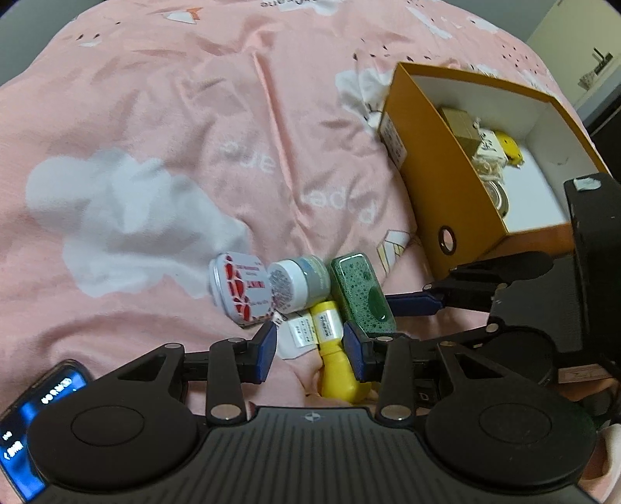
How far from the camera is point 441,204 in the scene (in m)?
0.235

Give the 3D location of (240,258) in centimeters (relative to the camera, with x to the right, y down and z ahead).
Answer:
(-4.8, 0.0, 19.0)

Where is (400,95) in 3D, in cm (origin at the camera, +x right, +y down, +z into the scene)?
(9.2, -17.0, 25.9)

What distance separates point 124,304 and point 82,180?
0.081 metres

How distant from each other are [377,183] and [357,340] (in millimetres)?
193

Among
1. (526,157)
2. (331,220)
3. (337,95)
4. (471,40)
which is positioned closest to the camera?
(331,220)

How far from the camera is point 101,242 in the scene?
12.9 cm

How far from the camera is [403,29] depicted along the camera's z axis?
43.5 cm

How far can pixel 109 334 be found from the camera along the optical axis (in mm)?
102

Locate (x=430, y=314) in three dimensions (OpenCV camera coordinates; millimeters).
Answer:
(85, 40, 194)

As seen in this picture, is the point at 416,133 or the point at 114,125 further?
the point at 416,133

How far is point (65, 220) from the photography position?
0.111 m

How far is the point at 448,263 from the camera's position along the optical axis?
237 millimetres

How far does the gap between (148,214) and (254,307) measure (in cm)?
8.9

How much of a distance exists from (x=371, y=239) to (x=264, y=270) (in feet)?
0.330

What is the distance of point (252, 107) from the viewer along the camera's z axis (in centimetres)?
24.3

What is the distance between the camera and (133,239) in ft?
0.477

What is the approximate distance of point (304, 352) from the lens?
0.678 ft

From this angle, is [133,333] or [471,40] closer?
[133,333]

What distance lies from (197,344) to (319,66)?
319 mm

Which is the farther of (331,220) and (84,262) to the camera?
(331,220)

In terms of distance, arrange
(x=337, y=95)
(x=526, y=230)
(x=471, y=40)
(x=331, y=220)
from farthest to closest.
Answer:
(x=471, y=40), (x=337, y=95), (x=331, y=220), (x=526, y=230)

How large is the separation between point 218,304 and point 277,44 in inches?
12.56
